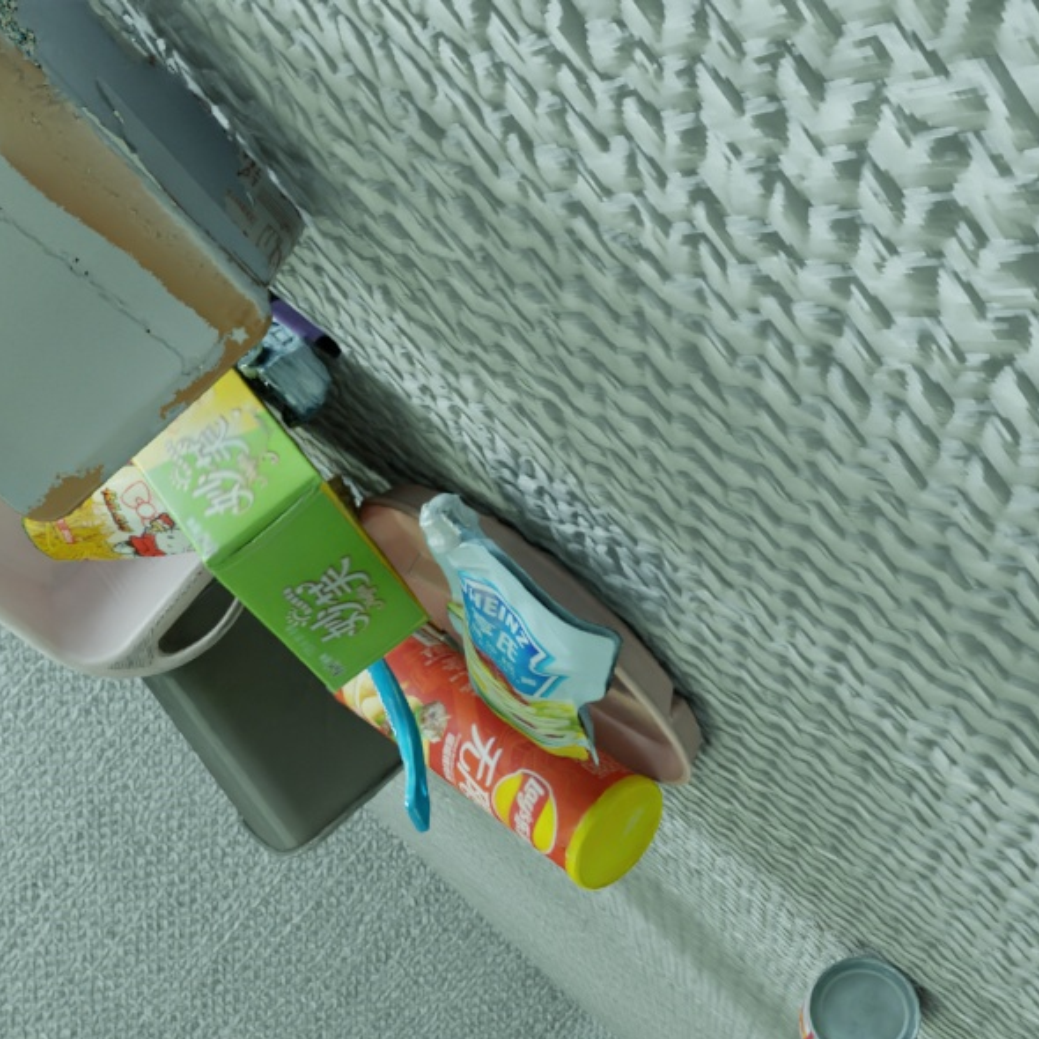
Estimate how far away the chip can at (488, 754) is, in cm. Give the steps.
Edges: (386, 656), (642, 853)
Actual span parallel to the image plane ≈ 18.9 cm
Span in the image = √((642 − 386)² + (853 − 656)²) = 323 px
Focal length ≈ 1620 px
Distance from the camera = focal length × actual span / span in the image = 1620 × 18.9 / 323 = 94.8 cm
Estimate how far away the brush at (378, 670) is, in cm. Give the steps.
Edges: (332, 482), (430, 828)
Actual span parallel to the image plane ≈ 20.1 cm
Span in the image = √((430 − 332)² + (828 − 482)²) = 360 px
Distance from the camera = focal length × actual span / span in the image = 1620 × 20.1 / 360 = 90.5 cm
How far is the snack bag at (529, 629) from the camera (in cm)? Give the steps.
Edges: (436, 495), (595, 759)
Actual span parallel to the image plane ≈ 14.4 cm
Span in the image = √((595 − 436)² + (759 − 495)²) = 308 px
Distance from the camera = focal length × actual span / span in the image = 1620 × 14.4 / 308 = 75.7 cm
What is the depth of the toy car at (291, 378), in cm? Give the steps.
Edges: (261, 339), (325, 405)
Actual span parallel to the image plane ≈ 4.5 cm
Span in the image = √((325 − 261)² + (405 − 339)²) = 92 px
Distance from the camera = focal length × actual span / span in the image = 1620 × 4.5 / 92 = 79.2 cm
